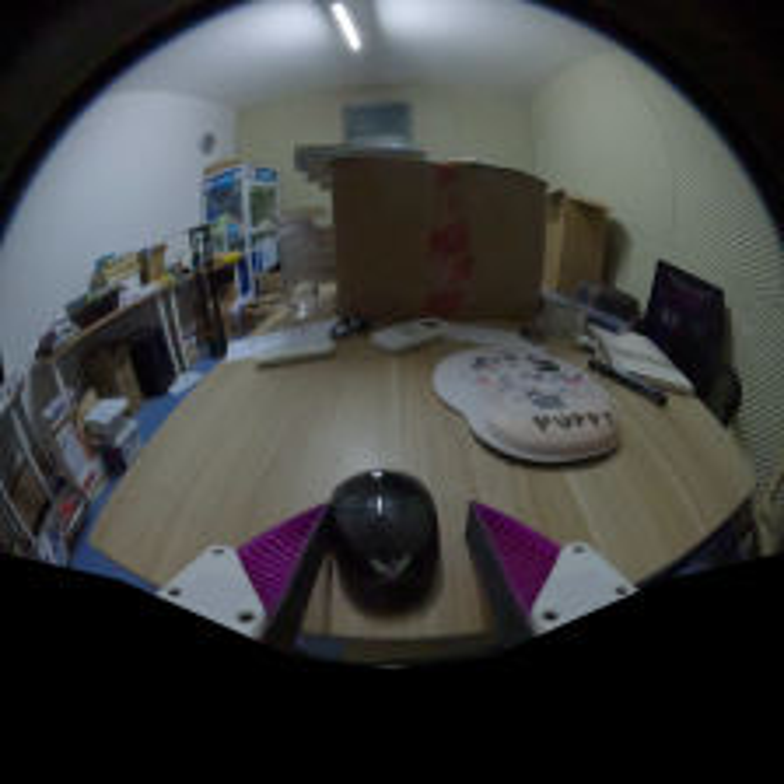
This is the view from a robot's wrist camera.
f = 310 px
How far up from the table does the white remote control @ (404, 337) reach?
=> 19 millimetres.
